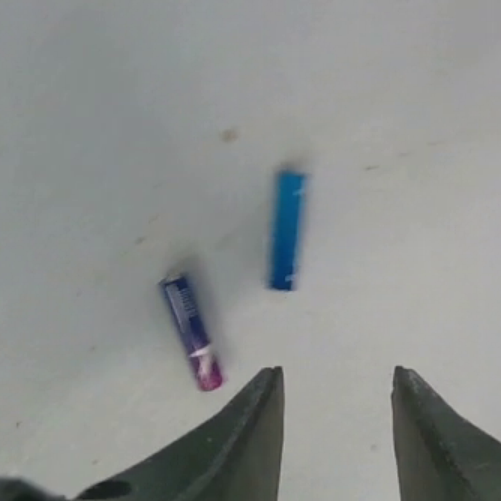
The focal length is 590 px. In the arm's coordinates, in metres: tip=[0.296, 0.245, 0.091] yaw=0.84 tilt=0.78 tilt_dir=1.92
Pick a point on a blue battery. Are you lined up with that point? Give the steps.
Blue battery: at (290, 200)
Spot straight below the gripper: (247, 314)
Offset right in the image ~ 0.015 m
Offset up in the image ~ 0.043 m
Image right, in the arm's axes = (cos(yaw), sin(yaw)) = (cos(0.84), sin(0.84)) = (0.667, 0.745)
Image up, in the arm's axes = (-sin(yaw), cos(yaw)) = (-0.745, 0.667)
Move = offset right * image right + offset up * image up = 0.015 * (0.667, 0.745) + 0.043 * (-0.745, 0.667) = (-0.022, 0.040) m
Goal = tip + move = (0.296, 0.245) + (-0.022, 0.040) = (0.274, 0.285) m
Distance to move = sqrt((-0.022)**2 + 0.040**2) = 0.046 m
Lined up (within 0.02 m)? 0.046 >= 0.02, so no
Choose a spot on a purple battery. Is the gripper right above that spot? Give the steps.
Purple battery: at (176, 287)
Spot straight below the gripper: (247, 314)
Offset right in the image ~ -0.026 m
Offset up in the image ~ 0.013 m
Image right, in the arm's axes = (cos(yaw), sin(yaw)) = (cos(0.84), sin(0.84)) = (0.667, 0.745)
Image up, in the arm's axes = (-sin(yaw), cos(yaw)) = (-0.745, 0.667)
Move = offset right * image right + offset up * image up = -0.026 * (0.667, 0.745) + 0.013 * (-0.745, 0.667) = (-0.027, -0.011) m
Goal = tip + move = (0.296, 0.245) + (-0.027, -0.011) = (0.269, 0.234) m
Distance to move = sqrt((-0.027)**2 + (-0.011)**2) = 0.029 m
Lined up (within 0.02 m)? 0.029 >= 0.02, so no
